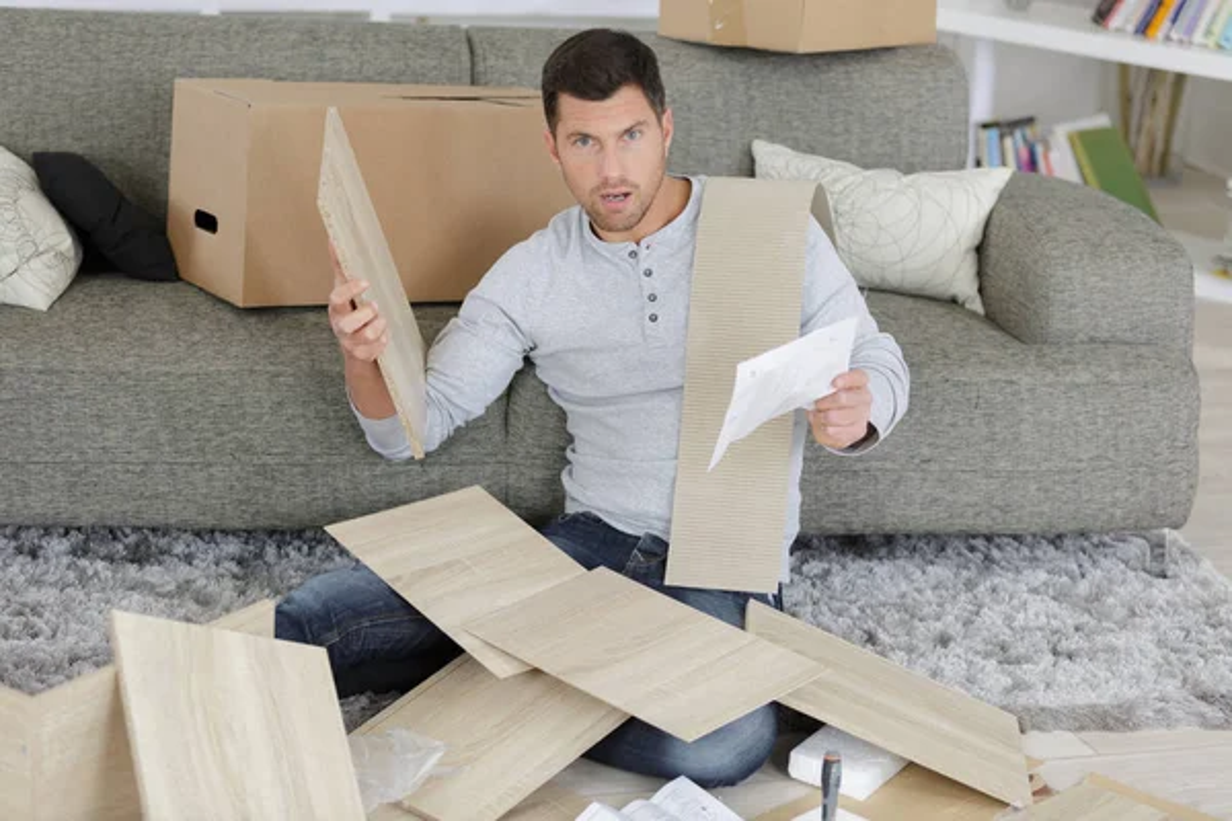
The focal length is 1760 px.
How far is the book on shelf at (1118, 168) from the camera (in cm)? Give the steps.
Endpoints: (1111, 126), (1153, 220)
True span: about 27.3 cm
Apparent span = sqrt((1153 - 1111)^2 + (220 - 126)^2) = 103 px
Depth = focal length * true span / apparent span = 1760 * 27.3 / 103 = 466.5 cm
